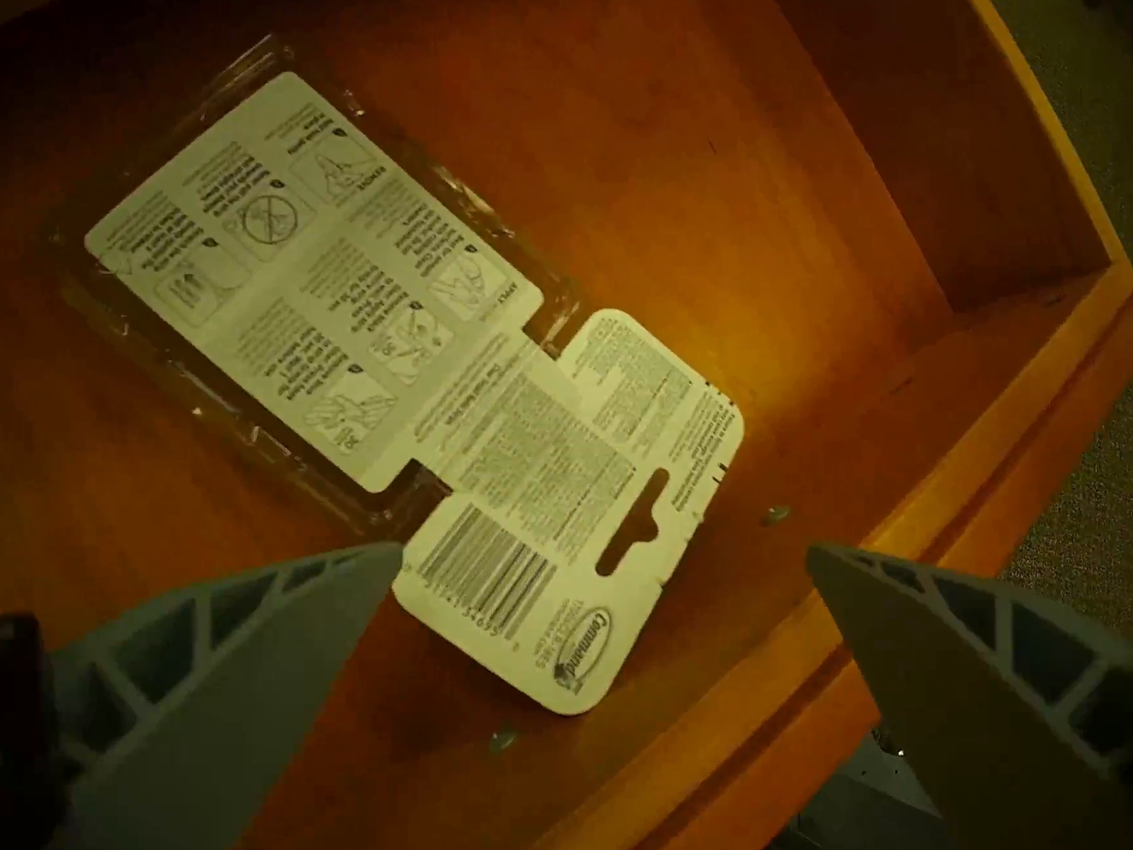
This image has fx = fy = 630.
the barcode span across ... 1.0 inches
the barcode depth ... 5.8 inches
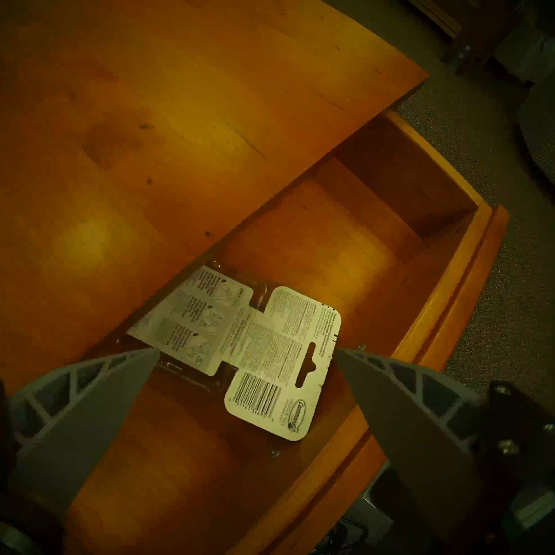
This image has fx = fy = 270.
the barcode depth ... 7.1 inches
